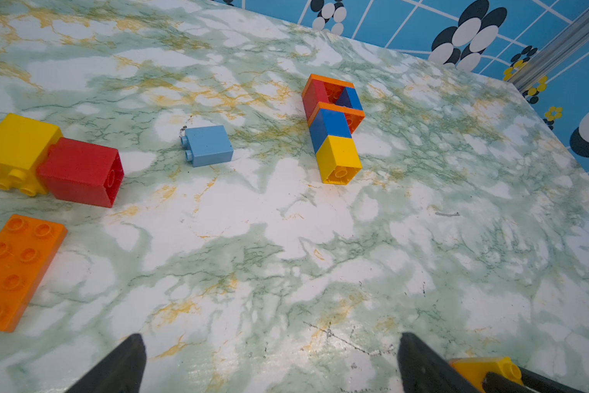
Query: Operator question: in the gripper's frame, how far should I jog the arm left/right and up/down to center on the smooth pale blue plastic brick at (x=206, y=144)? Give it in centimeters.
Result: 5.7 cm left / 2.1 cm up
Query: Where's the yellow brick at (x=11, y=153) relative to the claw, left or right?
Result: left
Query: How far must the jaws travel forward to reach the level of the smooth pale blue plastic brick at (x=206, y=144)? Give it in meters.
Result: 0.181 m
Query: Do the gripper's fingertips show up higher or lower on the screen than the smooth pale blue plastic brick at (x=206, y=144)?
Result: lower
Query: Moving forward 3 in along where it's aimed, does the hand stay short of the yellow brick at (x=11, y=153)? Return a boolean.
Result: true
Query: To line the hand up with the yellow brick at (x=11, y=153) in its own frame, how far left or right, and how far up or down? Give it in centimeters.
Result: 17.2 cm left / 3.5 cm up
